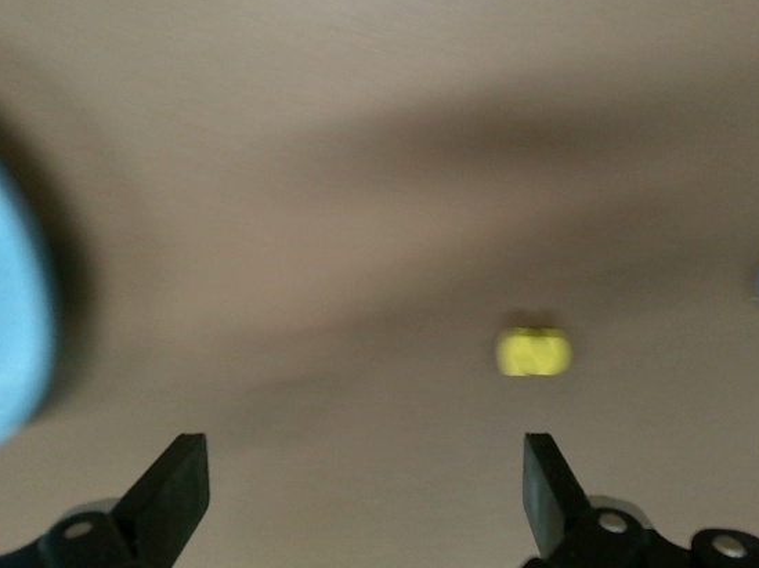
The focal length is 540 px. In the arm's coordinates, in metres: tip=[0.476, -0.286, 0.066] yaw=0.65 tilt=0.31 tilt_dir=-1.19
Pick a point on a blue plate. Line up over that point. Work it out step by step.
Blue plate: pixel (4, 315)
Where the gripper would land: (390, 324)
Offset right in the image ≈ -0.167 m
Offset up in the image ≈ 0.005 m
Image right, in the arm's axes = (cos(yaw), sin(yaw)) = (cos(0.65), sin(0.65)) = (0.796, 0.605)
Image up, in the arm's axes = (-sin(yaw), cos(yaw)) = (-0.605, 0.796)
Move = offset right * image right + offset up * image up = -0.167 * (0.796, 0.605) + 0.005 * (-0.605, 0.796) = (-0.136, -0.097) m
Target = tip + move = (0.476, -0.286) + (-0.136, -0.097) = (0.340, -0.383) m
Length of the move = sqrt((-0.136)^2 + (-0.097)^2) = 0.167 m
Lined up before the move (within 0.02 m)? 0.167 >= 0.02, so no
